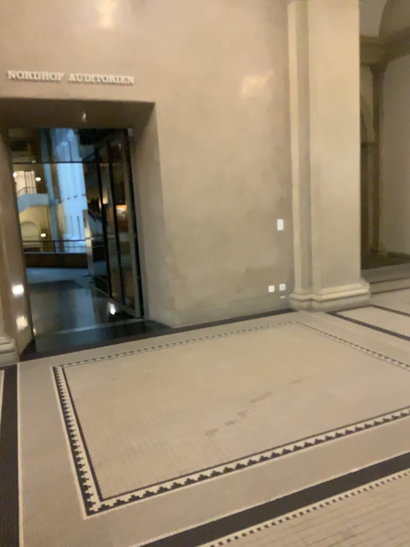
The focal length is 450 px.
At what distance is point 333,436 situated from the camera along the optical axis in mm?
2902

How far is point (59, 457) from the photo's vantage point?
2809 mm

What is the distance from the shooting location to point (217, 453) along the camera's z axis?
9.10 feet

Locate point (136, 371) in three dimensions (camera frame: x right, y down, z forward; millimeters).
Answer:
(-628, 971, 4203)

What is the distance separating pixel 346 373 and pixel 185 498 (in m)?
1.98

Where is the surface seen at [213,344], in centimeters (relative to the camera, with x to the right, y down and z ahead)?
(10, 83, 490)

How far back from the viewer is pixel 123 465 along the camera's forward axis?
268 centimetres

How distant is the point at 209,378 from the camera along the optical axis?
156 inches

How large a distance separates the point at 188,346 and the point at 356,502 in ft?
9.22

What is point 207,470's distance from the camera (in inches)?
103

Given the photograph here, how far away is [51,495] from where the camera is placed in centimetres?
244

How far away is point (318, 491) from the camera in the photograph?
2359 mm

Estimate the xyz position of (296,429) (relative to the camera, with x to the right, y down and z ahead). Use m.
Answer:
(0.62, 1.08, 3.00)

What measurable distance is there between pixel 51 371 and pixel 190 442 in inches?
76.5

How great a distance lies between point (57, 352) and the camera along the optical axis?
4.94m

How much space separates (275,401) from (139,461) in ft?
3.87
